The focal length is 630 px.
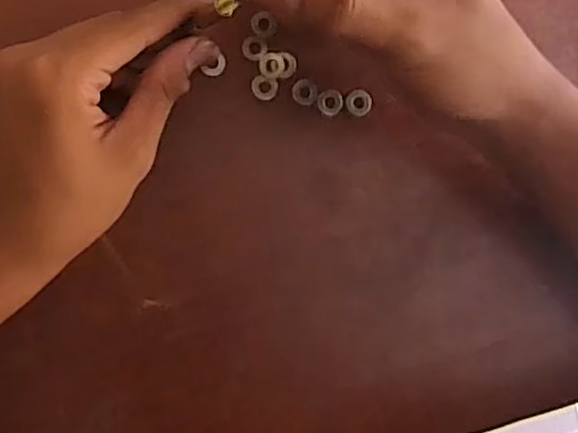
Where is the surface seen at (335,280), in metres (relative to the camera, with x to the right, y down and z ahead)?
(0.024, 0.034, 0.342)

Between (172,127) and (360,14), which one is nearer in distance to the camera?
(360,14)

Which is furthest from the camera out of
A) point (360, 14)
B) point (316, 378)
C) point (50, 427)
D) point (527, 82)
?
point (316, 378)

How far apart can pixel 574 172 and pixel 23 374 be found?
10.98 inches

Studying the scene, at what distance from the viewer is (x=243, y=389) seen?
1.088 feet

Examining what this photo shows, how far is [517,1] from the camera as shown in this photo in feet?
1.16

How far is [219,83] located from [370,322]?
0.491ft

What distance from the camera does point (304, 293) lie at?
34.0 cm

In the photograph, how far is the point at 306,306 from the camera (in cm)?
34.1

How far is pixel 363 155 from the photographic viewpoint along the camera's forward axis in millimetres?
340

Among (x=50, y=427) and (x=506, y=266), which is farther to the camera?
(x=506, y=266)

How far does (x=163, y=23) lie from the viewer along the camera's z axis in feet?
0.86

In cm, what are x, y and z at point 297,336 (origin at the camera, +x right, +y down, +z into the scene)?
(0.4, 6.4, 34.0)

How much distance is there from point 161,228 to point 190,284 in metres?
0.03

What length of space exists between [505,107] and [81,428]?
0.819 feet

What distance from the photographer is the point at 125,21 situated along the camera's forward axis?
0.25 metres

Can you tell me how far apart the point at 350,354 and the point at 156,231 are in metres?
0.12

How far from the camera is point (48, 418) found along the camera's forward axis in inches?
12.02

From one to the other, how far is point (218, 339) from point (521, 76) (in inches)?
7.47

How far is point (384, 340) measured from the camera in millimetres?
345

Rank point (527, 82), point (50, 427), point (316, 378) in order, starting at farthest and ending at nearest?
point (316, 378), point (50, 427), point (527, 82)

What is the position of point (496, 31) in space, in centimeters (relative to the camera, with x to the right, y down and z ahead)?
(8.3, -7.5, 26.0)
